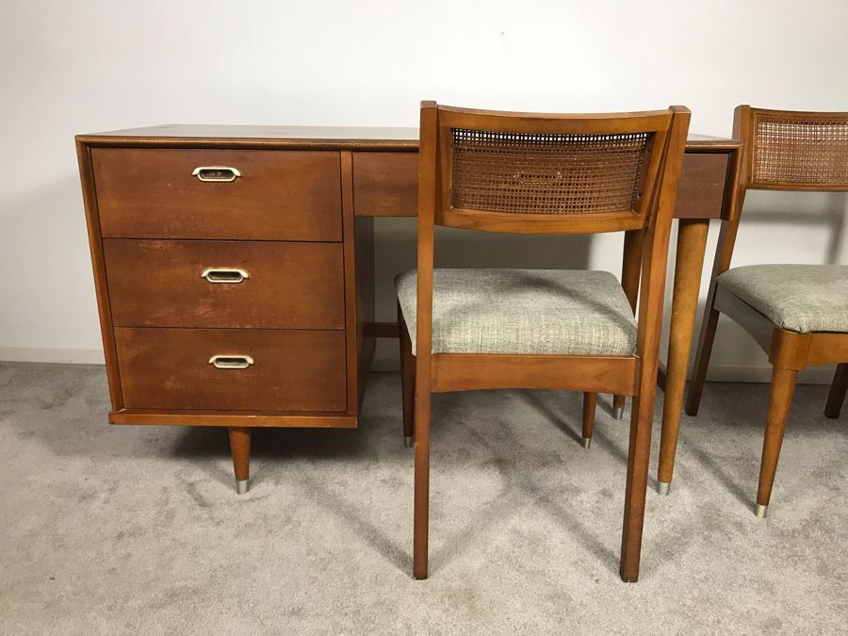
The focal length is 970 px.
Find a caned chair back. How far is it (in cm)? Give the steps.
Pixel: (545, 170)
Opposite edges: (422, 158), (661, 170)
Span in pixels = √((661 - 422)² + (170 - 158)²) = 239 px
True span ≈ 39.5 cm
Depth = focal length × true span / span in pixels = 970 × 39.5 / 239 = 160.3 cm
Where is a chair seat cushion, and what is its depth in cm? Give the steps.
Pixel: (523, 311)
Opposite edges: (400, 305), (634, 320)
Span in pixels = √((634 - 400)² + (320 - 305)²) = 234 px
True span ≈ 42.7 cm
Depth = focal length × true span / span in pixels = 970 × 42.7 / 234 = 177.0 cm
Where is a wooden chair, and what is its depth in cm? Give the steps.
Pixel: (539, 301)
Opposite edges: (426, 577), (562, 117)
Span in pixels = √((562 - 426)² + (577 - 117)²) = 480 px
True span ≈ 83.8 cm
Depth = focal length × true span / span in pixels = 970 × 83.8 / 480 = 169.3 cm
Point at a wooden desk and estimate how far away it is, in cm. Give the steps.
Pixel: (284, 267)
Opposite edges: (95, 281), (726, 215)
Span in pixels = √((726 - 95)² + (281 - 215)²) = 634 px
True span ≈ 126.4 cm
Depth = focal length × true span / span in pixels = 970 × 126.4 / 634 = 193.4 cm
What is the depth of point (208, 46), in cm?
250.2
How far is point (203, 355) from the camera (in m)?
1.984
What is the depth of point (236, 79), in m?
2.525
